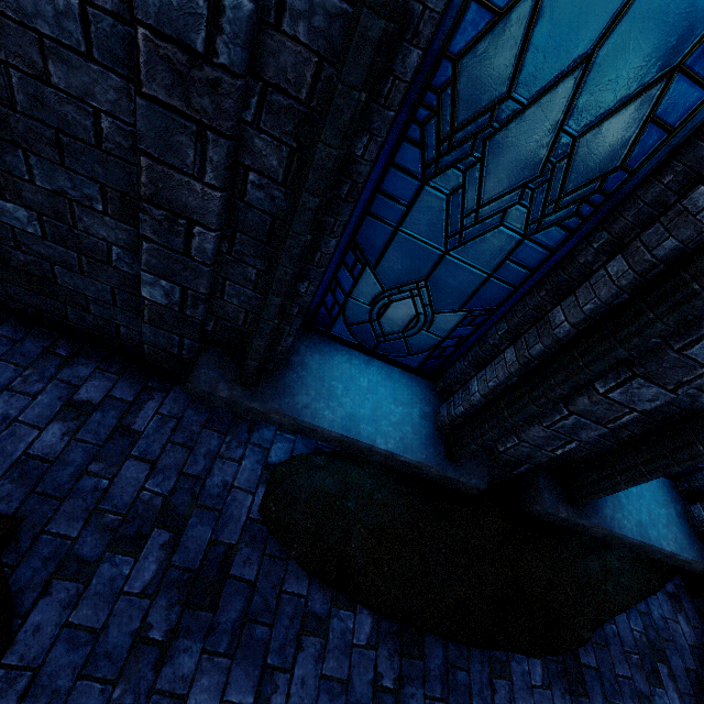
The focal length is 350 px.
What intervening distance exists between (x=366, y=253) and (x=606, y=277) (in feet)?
4.54

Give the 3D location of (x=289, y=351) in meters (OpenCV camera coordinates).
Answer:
(-0.50, 0.00, 2.81)

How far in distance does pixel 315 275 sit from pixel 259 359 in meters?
0.68

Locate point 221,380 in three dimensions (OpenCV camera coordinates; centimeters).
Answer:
(-92, 20, 248)

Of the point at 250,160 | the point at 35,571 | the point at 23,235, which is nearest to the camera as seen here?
the point at 250,160

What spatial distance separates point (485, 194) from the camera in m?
2.01

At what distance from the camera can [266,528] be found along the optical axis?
2588 millimetres

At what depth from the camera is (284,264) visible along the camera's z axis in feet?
5.67

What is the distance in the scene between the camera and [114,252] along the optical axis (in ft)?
7.13

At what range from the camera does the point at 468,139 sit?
183 centimetres

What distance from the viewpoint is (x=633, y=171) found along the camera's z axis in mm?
1826

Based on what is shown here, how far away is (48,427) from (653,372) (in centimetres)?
397

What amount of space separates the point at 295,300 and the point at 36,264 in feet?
5.81

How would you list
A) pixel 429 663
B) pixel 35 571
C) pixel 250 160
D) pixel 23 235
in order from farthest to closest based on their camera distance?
1. pixel 429 663
2. pixel 23 235
3. pixel 35 571
4. pixel 250 160

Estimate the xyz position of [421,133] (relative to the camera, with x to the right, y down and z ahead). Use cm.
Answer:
(37, -114, 184)

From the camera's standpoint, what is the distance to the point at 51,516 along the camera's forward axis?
7.05 ft

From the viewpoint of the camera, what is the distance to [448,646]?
260 cm

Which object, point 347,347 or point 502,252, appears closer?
point 502,252

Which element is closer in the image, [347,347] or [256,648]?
[256,648]

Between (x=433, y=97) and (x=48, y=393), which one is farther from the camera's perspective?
(x=48, y=393)

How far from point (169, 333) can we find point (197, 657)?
201 centimetres

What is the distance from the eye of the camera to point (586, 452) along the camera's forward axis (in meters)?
2.98

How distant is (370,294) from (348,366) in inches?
26.3
